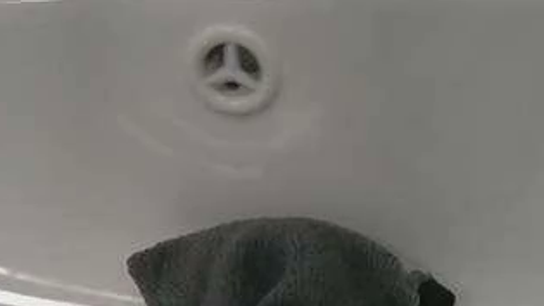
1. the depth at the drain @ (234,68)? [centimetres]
20.1 centimetres
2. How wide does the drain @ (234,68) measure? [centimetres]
2.6 centimetres
